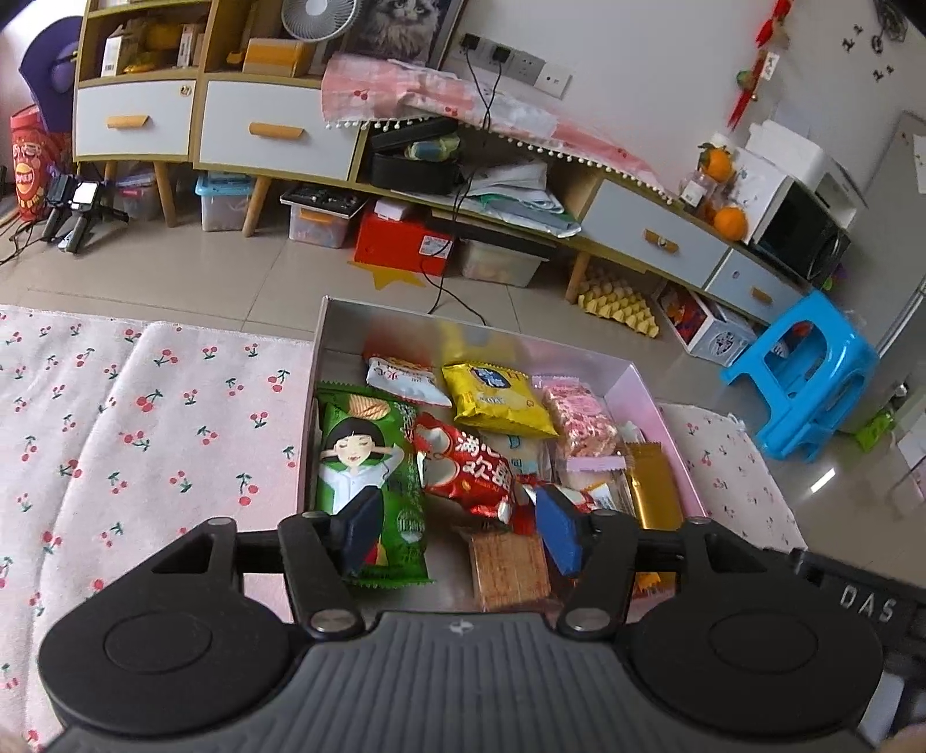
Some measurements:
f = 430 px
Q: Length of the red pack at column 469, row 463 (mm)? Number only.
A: 54
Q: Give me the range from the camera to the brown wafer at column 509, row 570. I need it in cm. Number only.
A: 18.7
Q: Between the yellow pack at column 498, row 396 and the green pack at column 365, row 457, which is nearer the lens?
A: green pack
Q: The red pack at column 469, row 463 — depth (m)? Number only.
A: 0.204
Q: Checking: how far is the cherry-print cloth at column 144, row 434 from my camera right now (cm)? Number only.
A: 19.4
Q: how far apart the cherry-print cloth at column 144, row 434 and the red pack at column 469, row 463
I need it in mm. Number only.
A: 182
